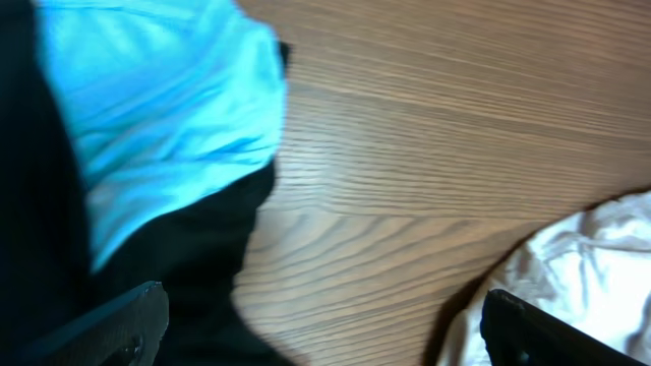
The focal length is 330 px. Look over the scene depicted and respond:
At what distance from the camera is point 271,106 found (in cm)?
19.4

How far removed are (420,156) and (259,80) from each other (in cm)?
14.2

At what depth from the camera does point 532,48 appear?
0.312m

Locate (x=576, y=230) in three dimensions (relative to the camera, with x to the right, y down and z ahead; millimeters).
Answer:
(241, 45, 316)

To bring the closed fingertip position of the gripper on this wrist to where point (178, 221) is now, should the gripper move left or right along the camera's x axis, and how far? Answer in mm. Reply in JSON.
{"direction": "left", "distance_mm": 76}

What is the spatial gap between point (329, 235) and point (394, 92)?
0.399 ft

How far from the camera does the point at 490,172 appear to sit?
293 mm

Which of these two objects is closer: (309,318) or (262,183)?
(262,183)

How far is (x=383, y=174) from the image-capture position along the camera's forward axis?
0.255 m

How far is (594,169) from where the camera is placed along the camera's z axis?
1.130ft

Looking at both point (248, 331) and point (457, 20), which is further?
point (457, 20)

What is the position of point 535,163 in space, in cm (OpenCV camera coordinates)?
(19.9, -2.0, 31.3)

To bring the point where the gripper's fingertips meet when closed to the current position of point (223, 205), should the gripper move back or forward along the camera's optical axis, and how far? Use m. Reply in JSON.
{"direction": "forward", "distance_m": 0.093}

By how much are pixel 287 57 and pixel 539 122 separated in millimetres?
250

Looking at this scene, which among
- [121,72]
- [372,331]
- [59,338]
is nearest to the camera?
[59,338]

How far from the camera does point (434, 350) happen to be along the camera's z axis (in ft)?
0.893

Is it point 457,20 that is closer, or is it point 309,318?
point 309,318

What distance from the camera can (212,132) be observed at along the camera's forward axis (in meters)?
0.179

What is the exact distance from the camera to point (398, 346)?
26.0cm

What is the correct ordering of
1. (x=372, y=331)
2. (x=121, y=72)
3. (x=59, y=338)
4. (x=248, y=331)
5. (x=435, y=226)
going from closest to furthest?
(x=59, y=338) → (x=121, y=72) → (x=248, y=331) → (x=372, y=331) → (x=435, y=226)

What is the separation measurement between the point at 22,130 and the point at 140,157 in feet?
0.151

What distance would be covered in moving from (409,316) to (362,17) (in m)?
0.235

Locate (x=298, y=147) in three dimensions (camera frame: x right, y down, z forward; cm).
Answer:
(-2.0, -2.5, 23.0)

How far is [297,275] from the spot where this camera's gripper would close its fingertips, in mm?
139

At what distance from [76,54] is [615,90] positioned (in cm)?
48.3

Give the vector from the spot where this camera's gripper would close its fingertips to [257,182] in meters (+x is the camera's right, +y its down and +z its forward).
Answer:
(-0.040, -0.035, 0.102)

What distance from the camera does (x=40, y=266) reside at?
5.35 inches
